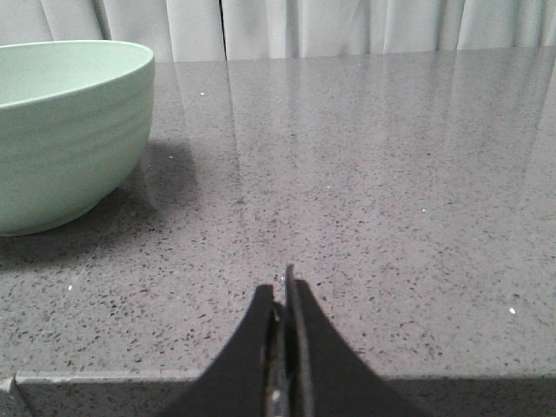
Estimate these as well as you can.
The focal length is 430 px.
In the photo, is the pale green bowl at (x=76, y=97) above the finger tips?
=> yes
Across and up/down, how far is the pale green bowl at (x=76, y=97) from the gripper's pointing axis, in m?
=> left by 0.104 meters, up by 0.042 meters
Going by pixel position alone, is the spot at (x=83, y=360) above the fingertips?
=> no
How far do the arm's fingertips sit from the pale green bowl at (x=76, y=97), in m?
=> roughly 0.165 meters
